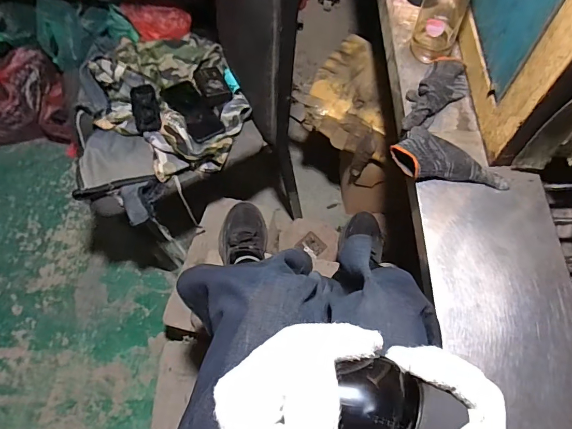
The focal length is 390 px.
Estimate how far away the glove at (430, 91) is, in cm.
65.5
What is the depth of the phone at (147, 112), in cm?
86.7
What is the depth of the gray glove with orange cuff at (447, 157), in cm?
61.3
